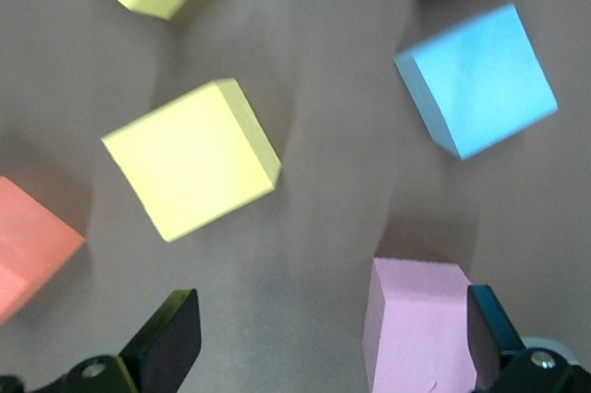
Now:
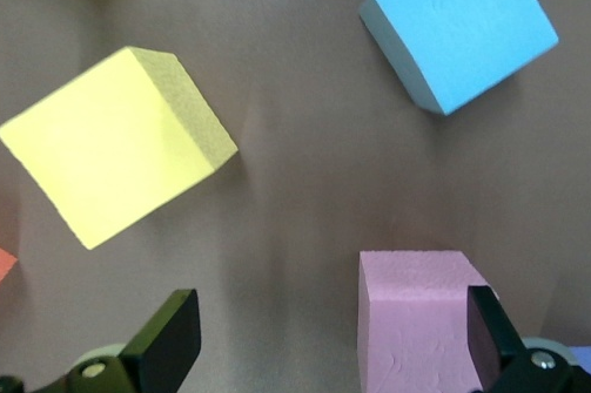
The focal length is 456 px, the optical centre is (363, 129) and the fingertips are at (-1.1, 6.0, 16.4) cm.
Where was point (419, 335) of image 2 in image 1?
[422, 331]
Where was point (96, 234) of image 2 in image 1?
[173, 228]
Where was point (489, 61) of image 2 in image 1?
[501, 120]
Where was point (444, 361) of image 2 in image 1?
[440, 354]
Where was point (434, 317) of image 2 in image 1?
[435, 317]
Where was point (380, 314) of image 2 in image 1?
[391, 312]
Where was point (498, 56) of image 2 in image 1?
[508, 116]
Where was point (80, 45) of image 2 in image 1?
[158, 66]
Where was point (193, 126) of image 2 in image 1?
[257, 148]
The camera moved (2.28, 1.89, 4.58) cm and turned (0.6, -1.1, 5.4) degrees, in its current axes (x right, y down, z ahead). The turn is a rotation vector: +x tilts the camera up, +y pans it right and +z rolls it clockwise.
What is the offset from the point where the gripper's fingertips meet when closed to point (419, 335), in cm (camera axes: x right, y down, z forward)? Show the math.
In image 1: (422, 331)
Lens distortion: small
Without the rotation = (422, 331) rotated by (-0.6, 1.1, -5.4) degrees = (450, 330)
Disparity in x = 450 - 419 = 31 px
Pixels from centre = 450 - 363 = 87 px
Depth = (focal length · move right - pixels from centre · move ahead) / disparity = (456 · 2.28 - 87 · 4.58) / 31 = (1039.68 - 398.46) / 31 = 641.22 / 31 = 20.7 cm
Right of the camera = (x - centre x) · depth / focal length = (419 - 363) · 20.7 / 456 = 2.5 cm
Down from the camera = (y - centre y) · depth / focal length = (335 - 129) · 20.7 / 456 = 9.4 cm
Offset = (right, down, depth) - fingertips = (2.5, 9.4, 20.7) - (-1.1, 6.0, 16.4) = (3.6, 3.4, 4.3) cm
Is that point where the fingertips would close? no
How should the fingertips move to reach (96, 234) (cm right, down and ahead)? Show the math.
In image 1: (173, 228)
Lens distortion: small
Without the rotation = (173, 228) rotated by (-0.6, 1.1, -5.4) degrees = (193, 249)
Disparity in x = 193 - 96 = 97 px
Pixels from centre = 193 - 363 = -170 px
Depth = (focal length · move right - pixels from centre · move ahead) / disparity = (456 · 2.28 - (-170) · 4.58) / 97 = (1039.68 - (-778.6)) / 97 = 1818.28 / 97 = 18.7 cm
Right of the camera = (x - centre x) · depth / focal length = (96 - 363) · 18.7 / 456 = -10.9 cm
Down from the camera = (y - centre y) · depth / focal length = (234 - 129) · 18.7 / 456 = 4.3 cm
Offset = (right, down, depth) - fingertips = (-10.9, 4.3, 18.7) - (-1.1, 6.0, 16.4) = (-9.8, -1.7, 2.3) cm
Is that point where the fingertips would close? no
